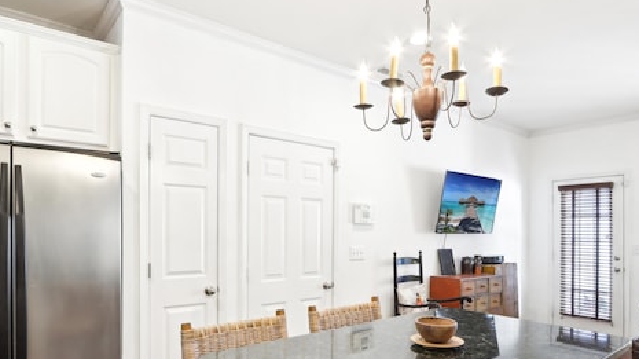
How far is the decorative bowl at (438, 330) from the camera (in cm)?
163.2
